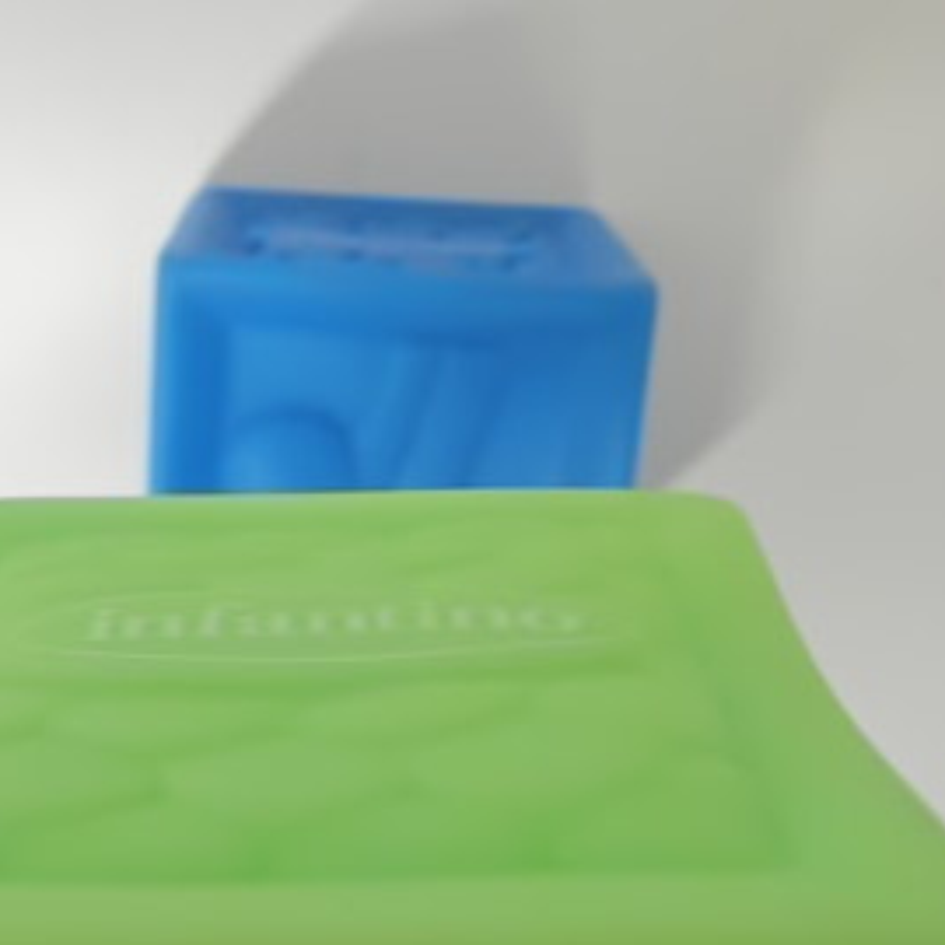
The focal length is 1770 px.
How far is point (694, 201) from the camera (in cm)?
23.7
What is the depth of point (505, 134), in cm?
23.4
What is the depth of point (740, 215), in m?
0.24
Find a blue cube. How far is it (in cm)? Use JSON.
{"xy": [344, 341], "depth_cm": 19.2}
